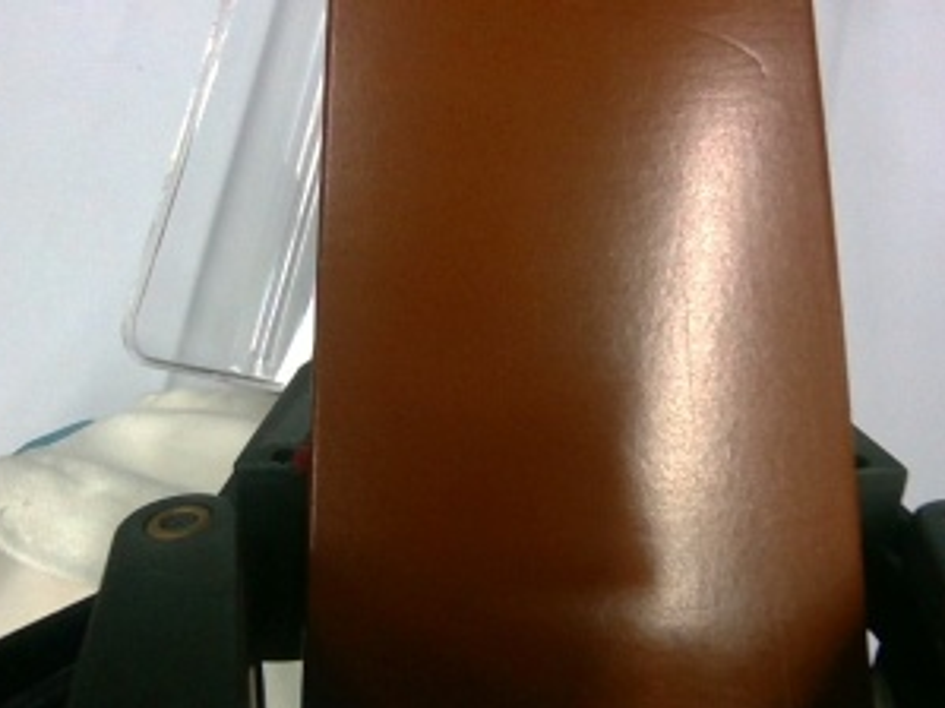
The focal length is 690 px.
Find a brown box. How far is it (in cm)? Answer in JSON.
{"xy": [579, 365], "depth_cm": 7.2}
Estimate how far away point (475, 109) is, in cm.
7.5
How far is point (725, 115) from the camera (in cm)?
7.5
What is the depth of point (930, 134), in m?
0.240
